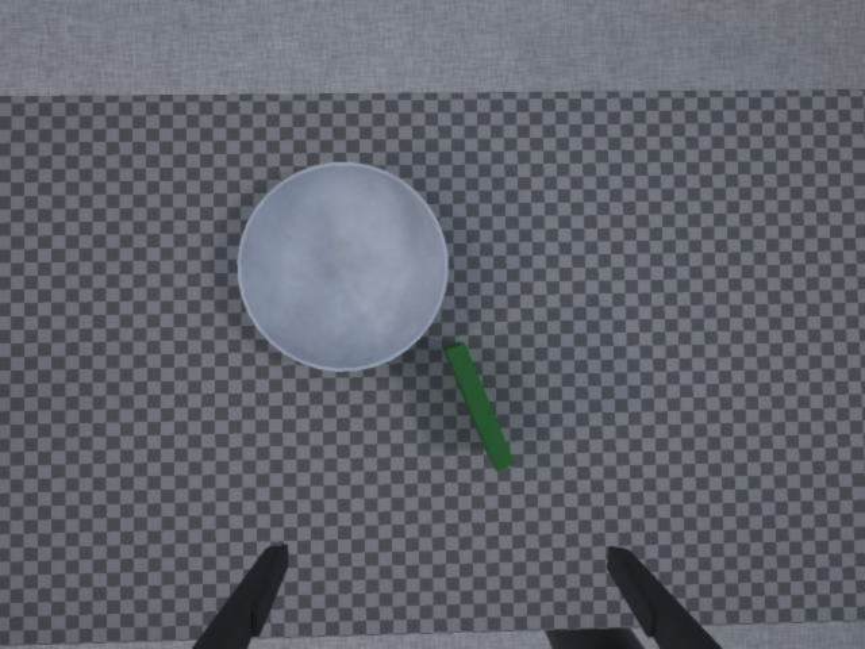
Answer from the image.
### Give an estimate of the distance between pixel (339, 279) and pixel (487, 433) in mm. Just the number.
205

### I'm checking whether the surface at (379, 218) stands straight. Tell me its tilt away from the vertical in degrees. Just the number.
60

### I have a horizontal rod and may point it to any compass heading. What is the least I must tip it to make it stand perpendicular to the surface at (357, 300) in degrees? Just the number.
90

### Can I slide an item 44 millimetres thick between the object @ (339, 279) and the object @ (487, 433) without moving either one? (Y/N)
N

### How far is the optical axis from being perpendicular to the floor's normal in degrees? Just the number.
88

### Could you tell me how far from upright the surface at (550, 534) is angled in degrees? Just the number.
90

